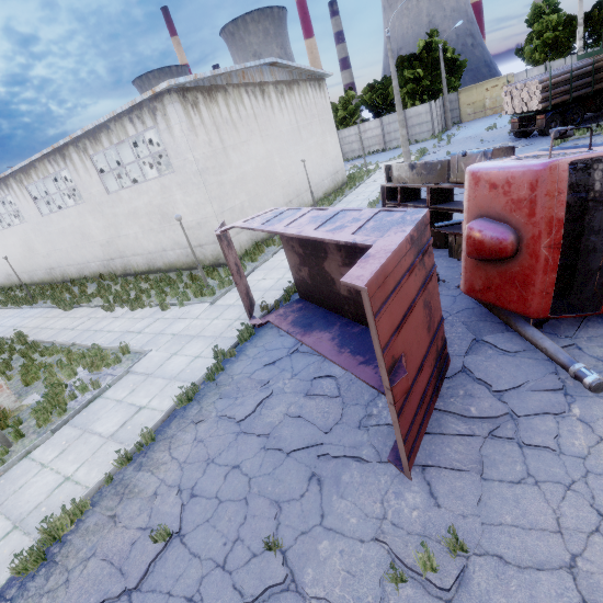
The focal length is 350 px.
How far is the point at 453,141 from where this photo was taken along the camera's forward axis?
32126 mm

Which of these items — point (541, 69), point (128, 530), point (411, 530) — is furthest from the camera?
point (541, 69)

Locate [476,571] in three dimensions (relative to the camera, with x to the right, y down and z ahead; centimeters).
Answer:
(192, 297, 406)

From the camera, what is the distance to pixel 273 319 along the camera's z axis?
10547mm

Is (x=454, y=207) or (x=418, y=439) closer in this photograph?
(x=418, y=439)

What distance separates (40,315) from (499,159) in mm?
22935

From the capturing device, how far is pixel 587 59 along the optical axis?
22.5m

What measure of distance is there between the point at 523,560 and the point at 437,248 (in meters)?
9.29

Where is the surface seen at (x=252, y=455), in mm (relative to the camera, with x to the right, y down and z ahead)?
(-887, 2740, 6343)

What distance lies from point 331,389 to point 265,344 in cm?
293

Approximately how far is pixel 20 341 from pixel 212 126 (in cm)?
1305

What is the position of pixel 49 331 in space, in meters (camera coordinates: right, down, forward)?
(-11.95, 1.41, 16.23)

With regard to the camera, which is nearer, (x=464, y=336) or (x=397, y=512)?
(x=397, y=512)

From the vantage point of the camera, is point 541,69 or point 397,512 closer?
point 397,512

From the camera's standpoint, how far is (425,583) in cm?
408

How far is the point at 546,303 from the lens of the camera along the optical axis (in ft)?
21.6

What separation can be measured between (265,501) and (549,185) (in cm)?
673

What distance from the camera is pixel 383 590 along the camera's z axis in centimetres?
413

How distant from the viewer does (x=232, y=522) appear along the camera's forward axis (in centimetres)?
532

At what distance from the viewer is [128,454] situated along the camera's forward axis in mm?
6983

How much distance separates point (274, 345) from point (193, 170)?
397 inches

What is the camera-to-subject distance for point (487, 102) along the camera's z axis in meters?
42.7

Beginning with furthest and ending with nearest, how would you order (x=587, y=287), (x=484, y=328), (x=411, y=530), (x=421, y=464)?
1. (x=484, y=328)
2. (x=587, y=287)
3. (x=421, y=464)
4. (x=411, y=530)
